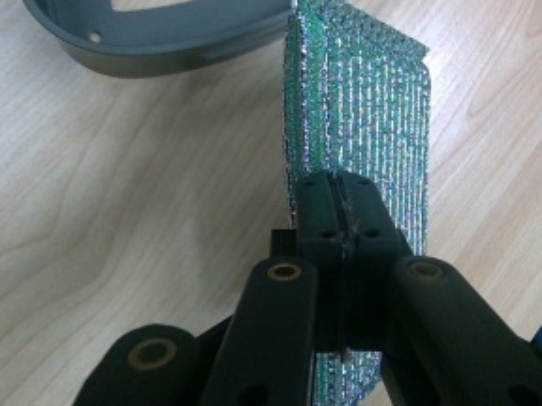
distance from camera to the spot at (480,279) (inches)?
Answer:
8.7in
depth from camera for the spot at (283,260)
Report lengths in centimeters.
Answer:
7.8cm
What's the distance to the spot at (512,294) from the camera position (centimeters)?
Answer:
22.8cm
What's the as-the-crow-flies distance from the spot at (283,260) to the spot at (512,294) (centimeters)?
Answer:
20.7cm
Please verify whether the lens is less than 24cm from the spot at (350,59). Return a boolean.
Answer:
true
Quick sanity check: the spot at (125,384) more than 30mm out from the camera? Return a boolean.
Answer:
true
